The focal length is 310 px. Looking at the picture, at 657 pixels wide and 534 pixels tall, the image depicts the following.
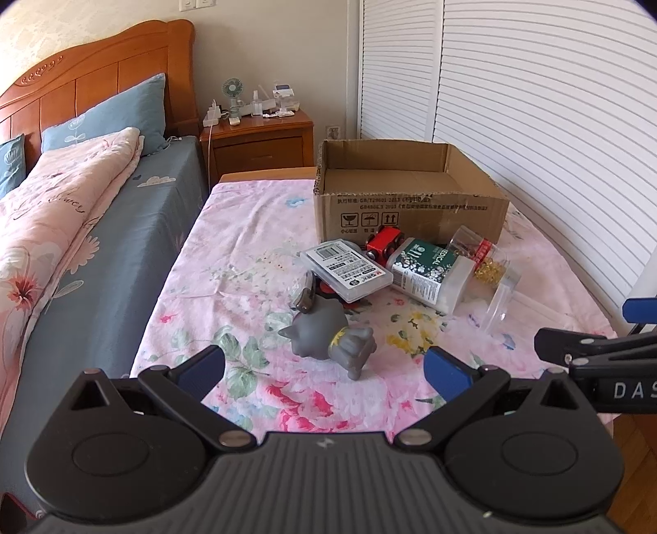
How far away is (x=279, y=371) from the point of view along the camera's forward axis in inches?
10.11

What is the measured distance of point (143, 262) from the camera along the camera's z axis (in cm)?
52.7

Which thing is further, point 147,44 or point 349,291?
point 147,44

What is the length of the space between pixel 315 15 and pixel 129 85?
963 millimetres

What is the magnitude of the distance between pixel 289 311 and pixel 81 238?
2.070 feet

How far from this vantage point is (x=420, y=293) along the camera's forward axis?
297 mm

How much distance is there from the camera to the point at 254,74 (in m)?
1.264

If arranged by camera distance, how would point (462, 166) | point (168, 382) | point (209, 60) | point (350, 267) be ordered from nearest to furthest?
1. point (168, 382)
2. point (350, 267)
3. point (462, 166)
4. point (209, 60)

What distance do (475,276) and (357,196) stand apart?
0.161 meters

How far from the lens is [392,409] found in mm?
225

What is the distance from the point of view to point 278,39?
1.174m

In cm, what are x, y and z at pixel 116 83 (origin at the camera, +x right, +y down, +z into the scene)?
(-96.0, -88.4, 95.0)

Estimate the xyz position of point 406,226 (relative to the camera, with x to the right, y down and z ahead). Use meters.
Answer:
(0.099, -0.059, 0.362)

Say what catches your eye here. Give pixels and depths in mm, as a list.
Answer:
- grey toy (328, 335): 240 mm
- floral cloth (246, 246): 397 mm
- red car (384, 242): 318 mm
- flat case (347, 269): 293 mm

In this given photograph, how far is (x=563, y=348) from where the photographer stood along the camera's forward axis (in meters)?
0.112

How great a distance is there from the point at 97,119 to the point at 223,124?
585 mm

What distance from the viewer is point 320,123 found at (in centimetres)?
154.2

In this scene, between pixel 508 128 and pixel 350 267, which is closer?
pixel 350 267
